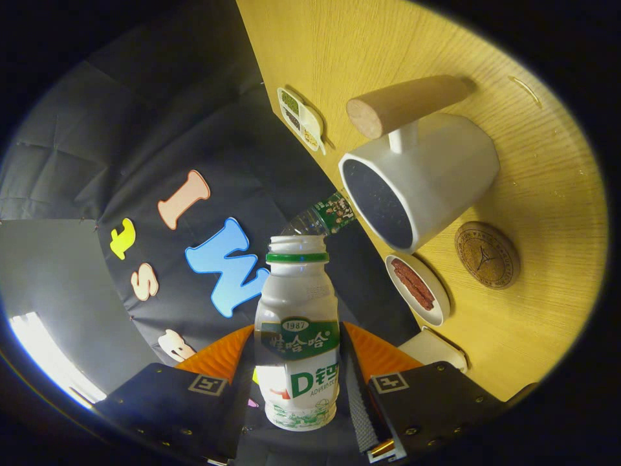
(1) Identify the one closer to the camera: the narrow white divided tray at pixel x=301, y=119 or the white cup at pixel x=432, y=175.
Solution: white cup
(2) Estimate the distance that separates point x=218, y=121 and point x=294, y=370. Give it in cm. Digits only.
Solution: 105.7
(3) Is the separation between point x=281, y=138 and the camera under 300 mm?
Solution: no
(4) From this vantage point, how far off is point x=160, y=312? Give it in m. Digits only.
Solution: 0.742
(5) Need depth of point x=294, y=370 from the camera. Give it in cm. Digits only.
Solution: 9.2
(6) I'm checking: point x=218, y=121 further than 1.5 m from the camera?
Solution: no
